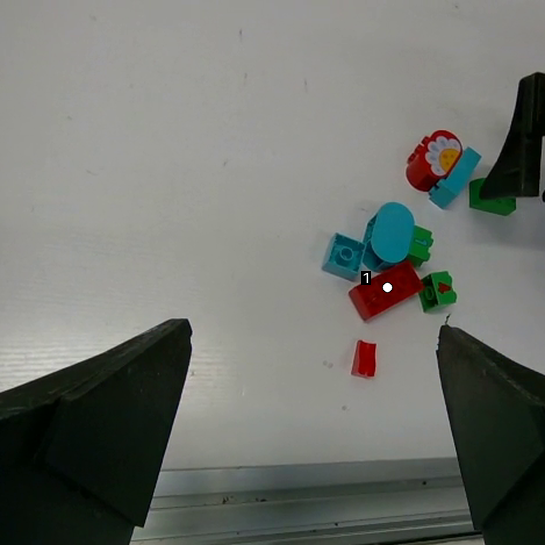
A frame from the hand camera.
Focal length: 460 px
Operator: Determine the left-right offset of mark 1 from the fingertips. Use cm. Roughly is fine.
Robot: 6 centimeters right
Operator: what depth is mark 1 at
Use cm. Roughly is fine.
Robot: 42 centimeters
